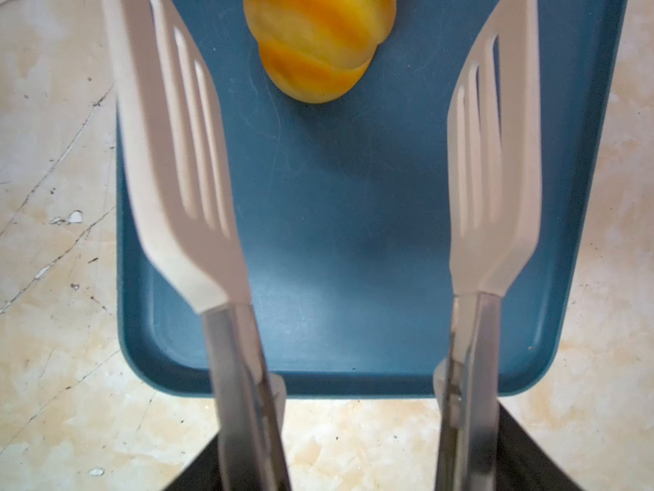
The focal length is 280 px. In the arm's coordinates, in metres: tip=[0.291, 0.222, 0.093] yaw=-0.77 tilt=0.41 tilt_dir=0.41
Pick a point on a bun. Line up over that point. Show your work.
Bun: at (321, 46)
Where the gripper would land: (341, 314)
Gap right in the picture ≈ -0.012 m
Gap up in the picture ≈ 0.120 m
Picture right, in the arm's axes = (cos(yaw), sin(yaw)) = (cos(-0.77), sin(-0.77)) = (0.718, -0.696)
Picture up, in the arm's axes = (-sin(yaw), cos(yaw)) = (0.696, 0.718)
Move = gap right × picture right + gap up × picture up = -0.012 × (0.718, -0.696) + 0.120 × (0.696, 0.718) = (0.075, 0.095) m
Goal = tip + move = (0.291, 0.222) + (0.075, 0.095) = (0.366, 0.317) m
Length of the move = √(0.075² + 0.095²) = 0.121 m
Lined up to begin with (within 0.02 m)? 0.121 ≥ 0.02, so no
